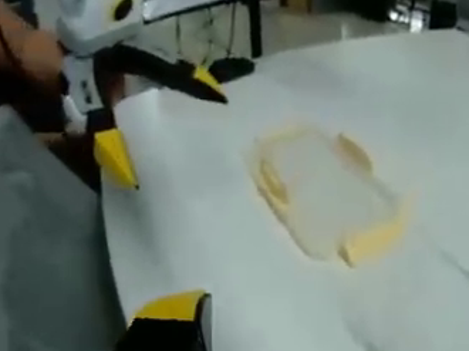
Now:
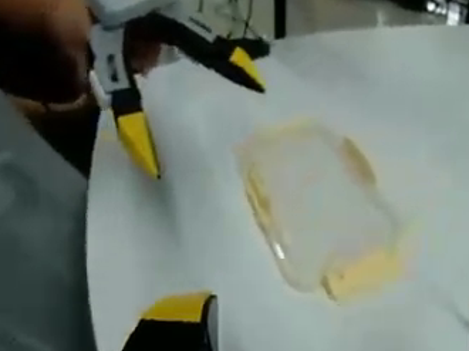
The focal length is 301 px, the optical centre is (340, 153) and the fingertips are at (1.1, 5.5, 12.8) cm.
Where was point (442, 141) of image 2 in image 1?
[424, 132]
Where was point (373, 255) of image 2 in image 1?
[378, 228]
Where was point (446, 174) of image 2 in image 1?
[432, 158]
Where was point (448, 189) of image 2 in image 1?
[435, 170]
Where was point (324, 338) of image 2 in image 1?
[343, 296]
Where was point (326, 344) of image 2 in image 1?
[348, 302]
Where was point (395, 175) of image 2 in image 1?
[388, 161]
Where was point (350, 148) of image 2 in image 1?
[345, 142]
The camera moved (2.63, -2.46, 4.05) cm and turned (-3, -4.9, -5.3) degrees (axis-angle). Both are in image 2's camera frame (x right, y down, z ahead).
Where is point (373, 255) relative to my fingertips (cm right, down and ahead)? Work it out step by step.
Match in image 1: (378, 228)
Lens distortion: too large to triangulate
Depth: about 22.9 cm
Right of the camera: about 2.6 cm
Down from the camera: about 8.2 cm
From the fingertips = (right, down, depth) - fingertips = (2.6, 8.2, 22.9) - (1.1, 5.5, 12.8) = (1.5, 2.7, 10.1) cm
Is that point where the fingertips would close? no
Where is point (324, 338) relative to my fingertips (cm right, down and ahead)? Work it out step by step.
Match in image 1: (343, 296)
Lens distortion: too large to triangulate
Depth: about 17.5 cm
Right of the camera: about -1.1 cm
Down from the camera: about 12.5 cm
From the fingertips = (right, down, depth) - fingertips = (-1.1, 12.5, 17.5) - (1.1, 5.5, 12.8) = (-2.2, 7.0, 4.7) cm
Is that point where the fingertips would close? no
